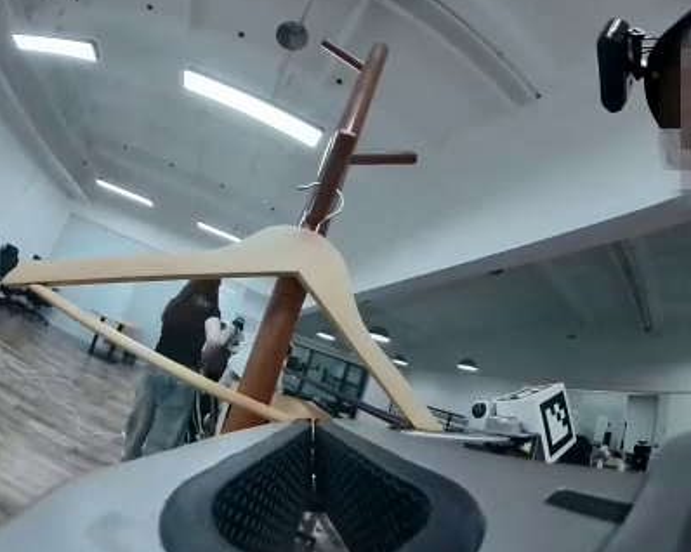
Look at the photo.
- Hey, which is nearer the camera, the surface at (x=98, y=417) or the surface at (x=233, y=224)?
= surface at (x=98, y=417)
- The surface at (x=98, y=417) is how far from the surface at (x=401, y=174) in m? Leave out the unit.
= 4.11
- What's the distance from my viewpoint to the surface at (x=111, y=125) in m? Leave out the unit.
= 3.08
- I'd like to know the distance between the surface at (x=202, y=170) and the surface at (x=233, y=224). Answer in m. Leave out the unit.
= 1.49
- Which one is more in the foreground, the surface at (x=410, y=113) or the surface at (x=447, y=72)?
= surface at (x=447, y=72)
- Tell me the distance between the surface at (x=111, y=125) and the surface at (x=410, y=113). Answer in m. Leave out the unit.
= 4.68
